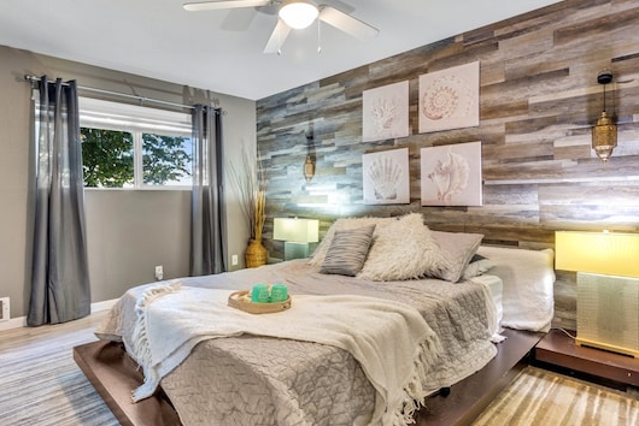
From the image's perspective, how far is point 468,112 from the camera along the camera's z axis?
307 centimetres

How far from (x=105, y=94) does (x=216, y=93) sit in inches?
51.9

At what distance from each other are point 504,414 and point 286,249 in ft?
9.21

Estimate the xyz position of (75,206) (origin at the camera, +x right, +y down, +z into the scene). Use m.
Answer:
(-2.35, -0.07, 3.43)

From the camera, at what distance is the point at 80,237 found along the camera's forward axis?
11.3 feet

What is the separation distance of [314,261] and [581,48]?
2.52m

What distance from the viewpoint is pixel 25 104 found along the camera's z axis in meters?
3.20

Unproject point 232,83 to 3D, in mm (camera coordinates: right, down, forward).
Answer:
(-1044, -1545, 4255)

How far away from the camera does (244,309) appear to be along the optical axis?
189 cm

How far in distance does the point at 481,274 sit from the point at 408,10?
201 centimetres

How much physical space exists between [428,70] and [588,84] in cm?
120

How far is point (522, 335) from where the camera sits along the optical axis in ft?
8.81

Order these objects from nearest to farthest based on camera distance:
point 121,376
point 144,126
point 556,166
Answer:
point 121,376, point 556,166, point 144,126

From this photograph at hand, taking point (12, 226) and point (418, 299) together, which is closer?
point (418, 299)

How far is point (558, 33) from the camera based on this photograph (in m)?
2.63

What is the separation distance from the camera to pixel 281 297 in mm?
1937

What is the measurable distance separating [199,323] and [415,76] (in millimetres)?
2832

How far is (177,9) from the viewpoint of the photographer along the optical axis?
2551 mm

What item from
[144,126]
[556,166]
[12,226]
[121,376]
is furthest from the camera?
[144,126]

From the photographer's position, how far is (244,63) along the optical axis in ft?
11.8

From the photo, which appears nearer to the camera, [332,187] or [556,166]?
[556,166]

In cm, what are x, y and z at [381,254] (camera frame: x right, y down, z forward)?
(47, 32, 285)

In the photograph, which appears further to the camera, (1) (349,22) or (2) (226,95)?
(2) (226,95)
